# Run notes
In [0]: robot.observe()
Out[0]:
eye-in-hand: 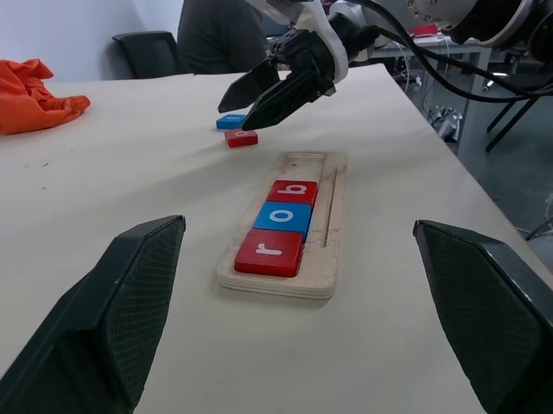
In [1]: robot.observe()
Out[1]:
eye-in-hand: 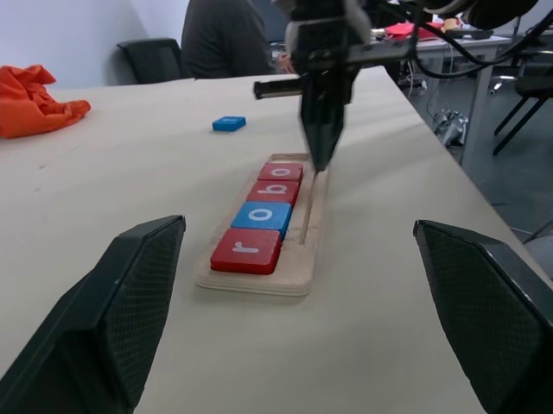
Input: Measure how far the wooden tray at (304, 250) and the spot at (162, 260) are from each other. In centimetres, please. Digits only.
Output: 9.6
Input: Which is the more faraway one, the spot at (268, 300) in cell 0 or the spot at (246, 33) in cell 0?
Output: spot at (246, 33) in cell 0
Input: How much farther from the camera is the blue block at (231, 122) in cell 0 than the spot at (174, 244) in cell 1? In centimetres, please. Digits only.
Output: 26.2
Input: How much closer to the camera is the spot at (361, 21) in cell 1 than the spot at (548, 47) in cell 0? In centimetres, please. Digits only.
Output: 7.6
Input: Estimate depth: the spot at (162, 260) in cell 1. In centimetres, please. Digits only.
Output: 8.2
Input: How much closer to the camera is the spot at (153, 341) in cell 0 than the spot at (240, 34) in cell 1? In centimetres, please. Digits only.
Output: 95.5
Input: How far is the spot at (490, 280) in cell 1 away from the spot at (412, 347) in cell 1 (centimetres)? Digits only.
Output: 5.6
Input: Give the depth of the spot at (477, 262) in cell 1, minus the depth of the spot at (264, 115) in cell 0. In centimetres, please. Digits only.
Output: -21.1
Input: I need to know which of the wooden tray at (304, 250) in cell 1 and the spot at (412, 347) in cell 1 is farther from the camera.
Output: wooden tray at (304, 250) in cell 1
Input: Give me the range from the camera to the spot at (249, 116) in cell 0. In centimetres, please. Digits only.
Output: 28.2
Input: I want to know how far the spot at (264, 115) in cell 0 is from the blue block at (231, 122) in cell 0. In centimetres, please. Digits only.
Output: 8.2
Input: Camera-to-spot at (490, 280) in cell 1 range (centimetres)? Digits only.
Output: 6.7
